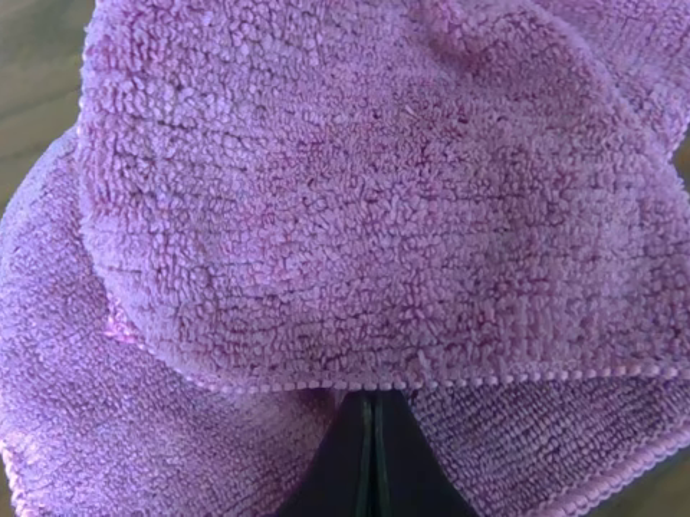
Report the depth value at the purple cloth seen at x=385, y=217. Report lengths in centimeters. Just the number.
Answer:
9.9
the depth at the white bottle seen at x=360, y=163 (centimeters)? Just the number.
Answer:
no white bottle visible
